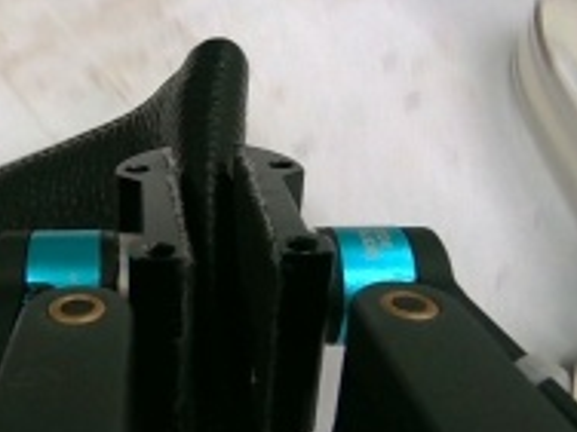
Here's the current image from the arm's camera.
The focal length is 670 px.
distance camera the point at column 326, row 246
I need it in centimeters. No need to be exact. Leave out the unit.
9
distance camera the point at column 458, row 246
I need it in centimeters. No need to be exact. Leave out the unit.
16
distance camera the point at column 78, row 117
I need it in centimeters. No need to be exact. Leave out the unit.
17
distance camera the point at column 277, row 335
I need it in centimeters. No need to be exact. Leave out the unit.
9
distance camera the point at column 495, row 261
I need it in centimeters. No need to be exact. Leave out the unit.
16
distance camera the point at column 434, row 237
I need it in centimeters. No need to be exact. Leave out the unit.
10
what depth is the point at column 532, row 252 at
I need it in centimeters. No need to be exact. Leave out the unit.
16
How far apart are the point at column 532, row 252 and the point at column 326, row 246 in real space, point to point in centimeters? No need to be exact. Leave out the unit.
9
